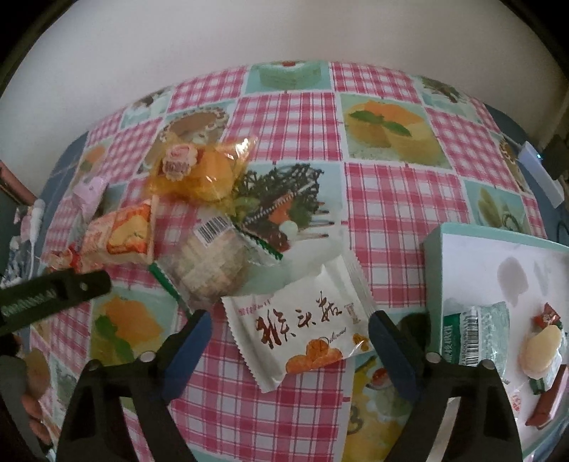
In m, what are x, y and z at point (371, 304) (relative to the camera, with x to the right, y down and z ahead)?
(0.051, 0.033, 0.124)

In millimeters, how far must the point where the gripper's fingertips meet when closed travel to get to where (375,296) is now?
59

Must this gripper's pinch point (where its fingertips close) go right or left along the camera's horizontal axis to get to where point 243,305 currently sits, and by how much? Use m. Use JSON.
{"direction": "left", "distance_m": 0.029}

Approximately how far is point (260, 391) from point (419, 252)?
5.92 inches

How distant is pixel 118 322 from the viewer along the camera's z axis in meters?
0.147

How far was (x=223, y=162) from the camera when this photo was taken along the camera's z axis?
15.2 cm

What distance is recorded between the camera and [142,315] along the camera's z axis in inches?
5.83

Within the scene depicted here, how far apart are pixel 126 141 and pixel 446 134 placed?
460mm

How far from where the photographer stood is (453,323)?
0.355 feet

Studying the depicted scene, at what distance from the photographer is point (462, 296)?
0.124 meters

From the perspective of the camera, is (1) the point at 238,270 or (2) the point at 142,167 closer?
(1) the point at 238,270

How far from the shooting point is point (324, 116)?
0.207 m

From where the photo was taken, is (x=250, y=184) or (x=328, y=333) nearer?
(x=328, y=333)

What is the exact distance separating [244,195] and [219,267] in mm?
71

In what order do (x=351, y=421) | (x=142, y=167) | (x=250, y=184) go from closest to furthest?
1. (x=351, y=421)
2. (x=250, y=184)
3. (x=142, y=167)

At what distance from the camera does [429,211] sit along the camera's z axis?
15.6 centimetres

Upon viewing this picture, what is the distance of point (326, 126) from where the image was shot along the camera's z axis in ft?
0.658

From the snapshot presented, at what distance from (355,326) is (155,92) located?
450 mm

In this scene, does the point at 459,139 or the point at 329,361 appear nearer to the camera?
the point at 329,361

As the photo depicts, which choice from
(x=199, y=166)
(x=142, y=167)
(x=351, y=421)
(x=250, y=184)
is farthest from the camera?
(x=142, y=167)

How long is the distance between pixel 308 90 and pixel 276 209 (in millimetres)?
182

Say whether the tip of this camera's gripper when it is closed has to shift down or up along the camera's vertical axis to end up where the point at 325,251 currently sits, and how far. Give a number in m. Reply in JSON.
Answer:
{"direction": "up", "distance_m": 0.036}

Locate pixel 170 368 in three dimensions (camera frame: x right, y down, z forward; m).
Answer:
(-0.042, 0.042, 0.061)

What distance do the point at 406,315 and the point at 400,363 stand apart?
74 millimetres

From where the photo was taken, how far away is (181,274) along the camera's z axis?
0.135 m

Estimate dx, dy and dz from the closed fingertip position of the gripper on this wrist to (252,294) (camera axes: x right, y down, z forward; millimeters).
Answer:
(-26, -7, 17)

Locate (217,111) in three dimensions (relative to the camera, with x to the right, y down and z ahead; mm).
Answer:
(-91, -179, 231)
